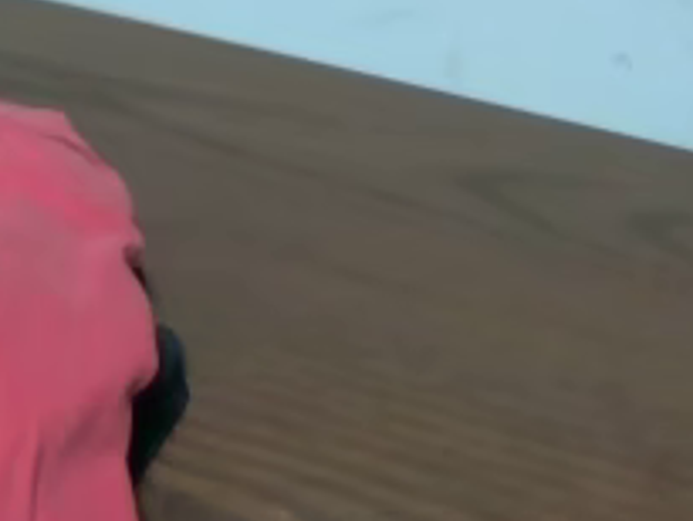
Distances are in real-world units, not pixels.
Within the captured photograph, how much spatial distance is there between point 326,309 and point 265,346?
3.6 cm

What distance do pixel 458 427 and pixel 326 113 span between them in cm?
24.2

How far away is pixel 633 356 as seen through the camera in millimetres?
426

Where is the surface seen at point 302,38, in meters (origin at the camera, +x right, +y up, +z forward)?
(-0.023, 0.124, 0.622)

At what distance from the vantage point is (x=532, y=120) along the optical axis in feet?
1.978

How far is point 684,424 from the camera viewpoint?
39.5 centimetres

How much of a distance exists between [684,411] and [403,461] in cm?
11.6

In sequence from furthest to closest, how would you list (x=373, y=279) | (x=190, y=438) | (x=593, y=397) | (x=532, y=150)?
1. (x=532, y=150)
2. (x=373, y=279)
3. (x=593, y=397)
4. (x=190, y=438)

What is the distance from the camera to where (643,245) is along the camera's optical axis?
1.647 feet

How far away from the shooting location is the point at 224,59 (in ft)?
2.011

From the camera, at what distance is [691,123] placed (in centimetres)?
59.4

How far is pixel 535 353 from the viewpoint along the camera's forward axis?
16.52 inches

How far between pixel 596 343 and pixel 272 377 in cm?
13.2

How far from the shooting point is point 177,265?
436mm

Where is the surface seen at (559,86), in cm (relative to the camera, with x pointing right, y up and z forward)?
(11.9, 9.6, 60.0)

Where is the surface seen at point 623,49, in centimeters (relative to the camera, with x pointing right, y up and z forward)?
(15.1, 11.4, 58.2)

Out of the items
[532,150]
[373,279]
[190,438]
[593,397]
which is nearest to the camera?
[190,438]

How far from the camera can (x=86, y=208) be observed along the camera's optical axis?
0.378m

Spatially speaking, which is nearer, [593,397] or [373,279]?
[593,397]

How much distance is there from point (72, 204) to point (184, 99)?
194mm

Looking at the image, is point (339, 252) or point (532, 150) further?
point (532, 150)

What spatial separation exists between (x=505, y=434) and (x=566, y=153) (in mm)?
239
